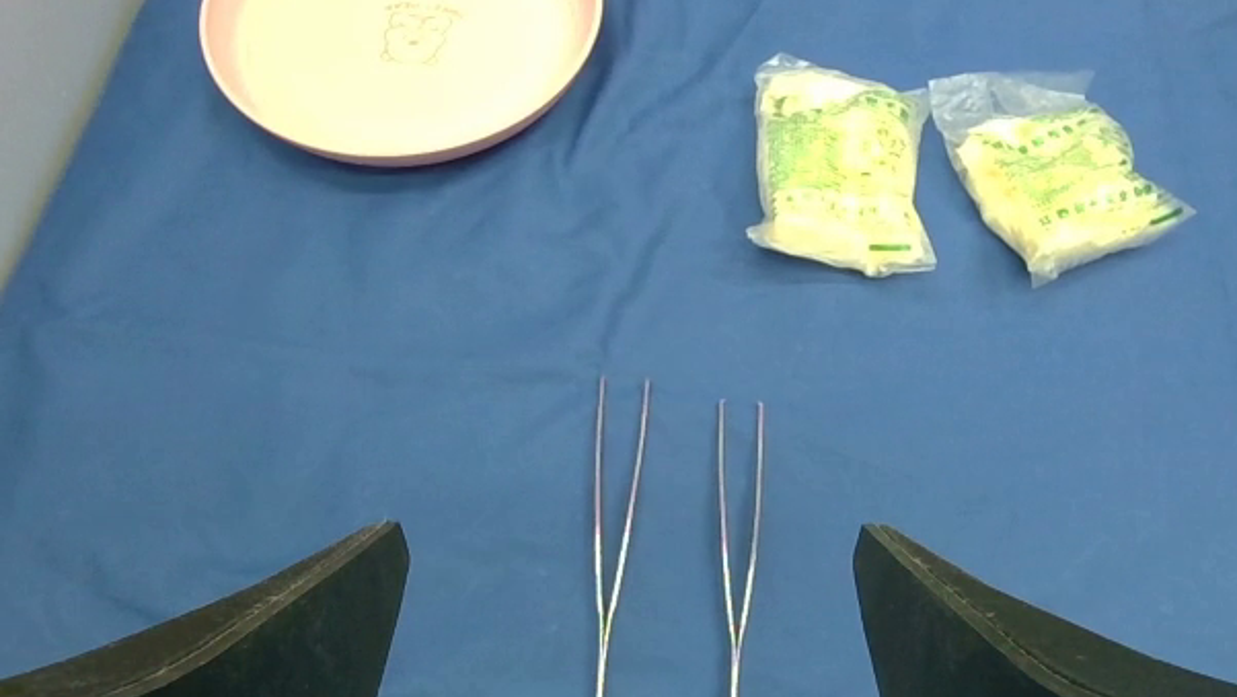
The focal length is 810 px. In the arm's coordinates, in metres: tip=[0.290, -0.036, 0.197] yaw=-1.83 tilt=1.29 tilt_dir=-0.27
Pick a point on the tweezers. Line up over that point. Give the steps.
Tweezers: pixel (605, 609)
Spot straight below the gripper: (633, 678)
Error right in the image ~ -0.011 m
Error up in the image ~ 0.027 m
Image right, in the arm's axes = (cos(yaw), sin(yaw)) = (cos(-1.83), sin(-1.83)) = (-0.256, -0.967)
Image up, in the arm's axes = (-sin(yaw), cos(yaw)) = (0.967, -0.256)
Move = error right * image right + error up * image up = -0.011 * (-0.256, -0.967) + 0.027 * (0.967, -0.256) = (0.029, 0.004) m
Target = tip + move = (0.290, -0.036) + (0.029, 0.004) = (0.319, -0.032) m
Distance to move = sqrt(0.029**2 + 0.004**2) = 0.029 m
Lined up before the move (within 0.02 m)? 0.029 >= 0.02, so no
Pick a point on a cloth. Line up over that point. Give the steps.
Cloth: pixel (272, 348)
Spot straight below the gripper: (633, 678)
Error right in the image ~ -0.163 m
Error up in the image ~ 0.142 m
Image right, in the arm's axes = (cos(yaw), sin(yaw)) = (cos(-1.83), sin(-1.83)) = (-0.256, -0.967)
Image up, in the arm's axes = (-sin(yaw), cos(yaw)) = (0.967, -0.256)
Move = error right * image right + error up * image up = -0.163 * (-0.256, -0.967) + 0.142 * (0.967, -0.256) = (0.179, 0.121) m
Target = tip + move = (0.290, -0.036) + (0.179, 0.121) = (0.469, 0.085) m
Distance to move = sqrt(0.179**2 + 0.121**2) = 0.216 m
Lined up before the move (within 0.02 m)? 0.216 >= 0.02, so no
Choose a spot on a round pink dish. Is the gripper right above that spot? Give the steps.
Round pink dish: pixel (377, 54)
Spot straight below the gripper: (633, 678)
Error right in the image ~ -0.141 m
Error up in the image ~ 0.323 m
Image right, in the arm's axes = (cos(yaw), sin(yaw)) = (cos(-1.83), sin(-1.83)) = (-0.256, -0.967)
Image up, in the arm's axes = (-sin(yaw), cos(yaw)) = (0.967, -0.256)
Move = error right * image right + error up * image up = -0.141 * (-0.256, -0.967) + 0.323 * (0.967, -0.256) = (0.348, 0.054) m
Target = tip + move = (0.290, -0.036) + (0.348, 0.054) = (0.638, 0.018) m
Distance to move = sqrt(0.348**2 + 0.054**2) = 0.352 m
Lined up (within 0.02 m)? 0.352 >= 0.02, so no
